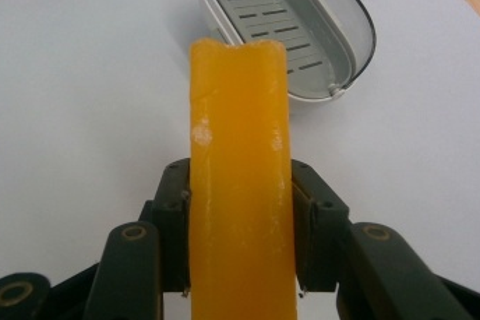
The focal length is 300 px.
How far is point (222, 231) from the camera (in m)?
0.084
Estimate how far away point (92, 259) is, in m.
0.196
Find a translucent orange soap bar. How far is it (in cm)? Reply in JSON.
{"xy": [242, 187], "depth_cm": 8.5}
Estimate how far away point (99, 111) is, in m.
0.222
